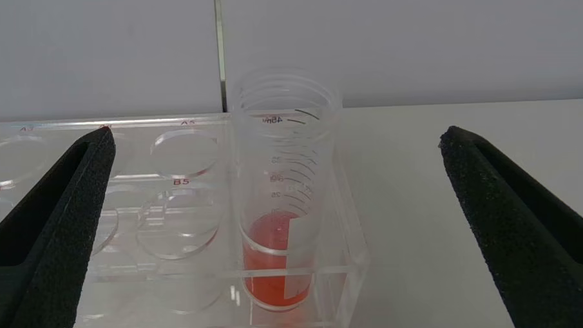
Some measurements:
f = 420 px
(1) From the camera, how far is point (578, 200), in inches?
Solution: About 11 inches.
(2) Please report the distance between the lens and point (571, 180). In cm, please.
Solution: About 31 centimeters.
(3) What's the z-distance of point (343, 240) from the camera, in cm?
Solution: About 25 centimeters.
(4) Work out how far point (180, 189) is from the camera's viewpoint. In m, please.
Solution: About 0.25 meters.
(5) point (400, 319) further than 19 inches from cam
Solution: No.
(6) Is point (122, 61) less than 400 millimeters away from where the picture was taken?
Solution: Yes.
